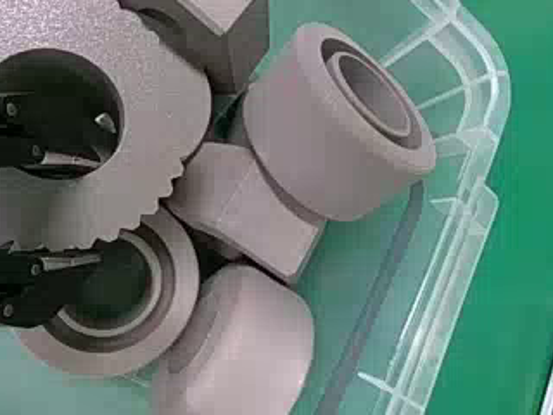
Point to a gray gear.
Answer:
[158,104]

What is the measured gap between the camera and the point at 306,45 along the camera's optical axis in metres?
0.174

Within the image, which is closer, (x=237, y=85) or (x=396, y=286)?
(x=396, y=286)

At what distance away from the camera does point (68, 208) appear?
0.141 m

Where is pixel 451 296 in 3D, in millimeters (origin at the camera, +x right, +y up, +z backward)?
(82, -42, -180)

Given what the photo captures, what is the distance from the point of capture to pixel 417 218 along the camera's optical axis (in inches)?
7.69

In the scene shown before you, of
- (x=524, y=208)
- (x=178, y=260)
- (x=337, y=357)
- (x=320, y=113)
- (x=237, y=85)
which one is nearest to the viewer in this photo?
(x=320, y=113)

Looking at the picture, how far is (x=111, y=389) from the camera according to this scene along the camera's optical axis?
0.756ft

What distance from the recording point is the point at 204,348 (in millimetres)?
177

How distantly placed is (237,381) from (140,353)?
61 mm

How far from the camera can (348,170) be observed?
0.565 ft

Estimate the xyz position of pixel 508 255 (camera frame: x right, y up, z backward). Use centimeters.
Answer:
(24.0, -4.9, -40.1)

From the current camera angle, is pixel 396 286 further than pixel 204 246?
No

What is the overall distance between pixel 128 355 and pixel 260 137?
0.133 m

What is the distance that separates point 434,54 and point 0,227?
0.227 meters

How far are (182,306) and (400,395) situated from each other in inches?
4.59

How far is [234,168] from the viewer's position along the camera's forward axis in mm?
198

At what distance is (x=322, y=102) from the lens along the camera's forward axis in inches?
6.35
